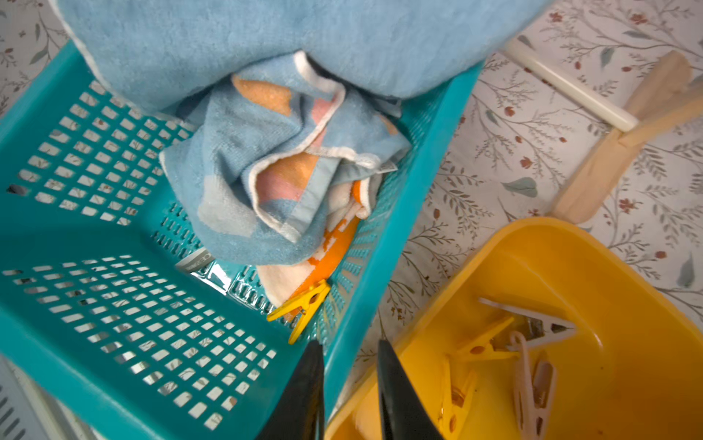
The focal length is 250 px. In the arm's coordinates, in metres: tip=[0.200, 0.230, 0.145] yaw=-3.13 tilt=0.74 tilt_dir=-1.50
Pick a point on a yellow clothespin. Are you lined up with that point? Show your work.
Yellow clothespin: pixel (308, 301)
Going straight down, the gripper lands at: (353, 339)
Offset right in the picture ~ -0.042 m
Offset up in the picture ~ 0.014 m
Picture right, in the arm's axes = (cos(yaw), sin(yaw)) = (cos(-3.13), sin(-3.13)) = (-1.000, -0.012)
Picture up, in the arm's axes = (-sin(yaw), cos(yaw)) = (0.012, -1.000)
Move = offset right * picture right + offset up * picture up = -0.042 * (-1.000, -0.012) + 0.014 * (0.012, -1.000) = (0.042, -0.013) m
Target = tip + move = (0.200, 0.230) + (0.042, -0.013) = (0.242, 0.217) m
Length of the move = sqrt(0.042**2 + (-0.013)**2) = 0.044 m
Lined up (within 0.02 m)? 0.044 >= 0.02, so no
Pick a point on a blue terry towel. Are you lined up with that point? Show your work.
Blue terry towel: pixel (211, 63)
Going straight down, the gripper lands at: (353, 339)
Offset right in the picture ~ -0.080 m
Offset up in the picture ~ 0.138 m
Picture right, in the arm's axes = (cos(yaw), sin(yaw)) = (cos(-3.13), sin(-3.13)) = (-1.000, -0.012)
Picture up, in the arm's axes = (-sin(yaw), cos(yaw)) = (0.012, -1.000)
Move = offset right * picture right + offset up * picture up = -0.080 * (-1.000, -0.012) + 0.138 * (0.012, -1.000) = (0.082, -0.137) m
Target = tip + move = (0.200, 0.230) + (0.082, -0.137) = (0.282, 0.093) m
Length of the move = sqrt(0.082**2 + (-0.137)**2) = 0.160 m
Lined up (within 0.02 m)? 0.160 >= 0.02, so no
